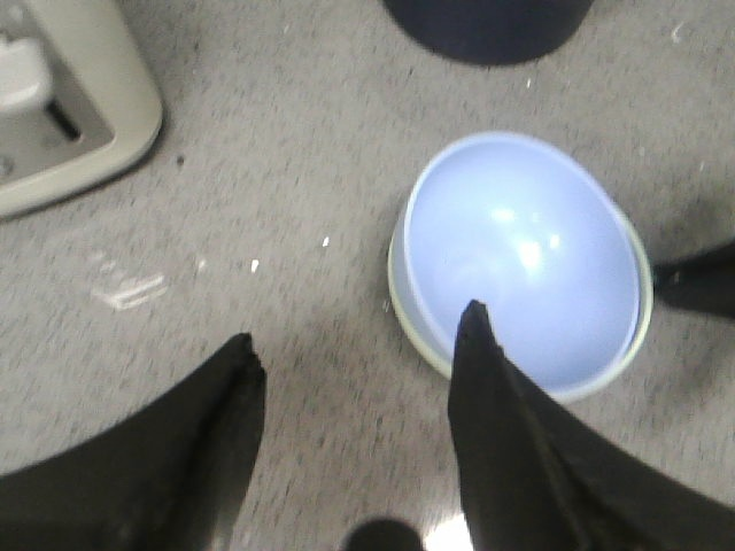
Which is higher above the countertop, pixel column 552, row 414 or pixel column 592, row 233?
pixel column 552, row 414
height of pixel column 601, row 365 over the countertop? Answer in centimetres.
5.2
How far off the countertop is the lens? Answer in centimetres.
32.0
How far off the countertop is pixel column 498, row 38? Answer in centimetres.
3.1
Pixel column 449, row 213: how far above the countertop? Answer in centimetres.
3.2
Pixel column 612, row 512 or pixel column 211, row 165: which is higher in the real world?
pixel column 612, row 512
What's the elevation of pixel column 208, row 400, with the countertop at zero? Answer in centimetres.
23.1
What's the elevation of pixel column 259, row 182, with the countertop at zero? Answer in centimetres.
0.0
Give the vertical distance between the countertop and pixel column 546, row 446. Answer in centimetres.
23.9
